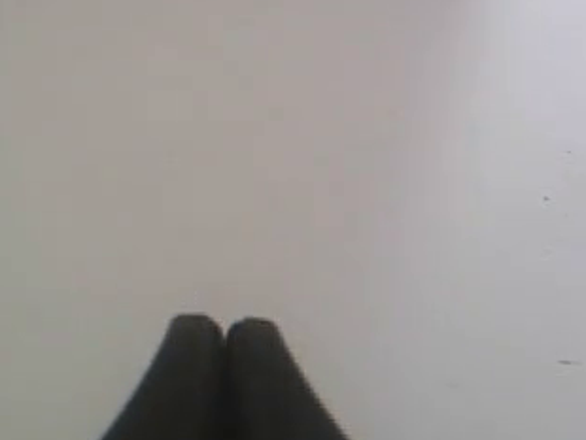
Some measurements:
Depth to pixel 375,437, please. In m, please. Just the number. 0.296
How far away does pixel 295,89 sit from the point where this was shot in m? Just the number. 0.433
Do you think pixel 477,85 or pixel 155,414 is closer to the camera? pixel 155,414
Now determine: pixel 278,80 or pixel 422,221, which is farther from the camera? pixel 278,80
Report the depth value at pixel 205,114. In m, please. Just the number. 0.410
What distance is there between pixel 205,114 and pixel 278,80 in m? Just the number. 0.046
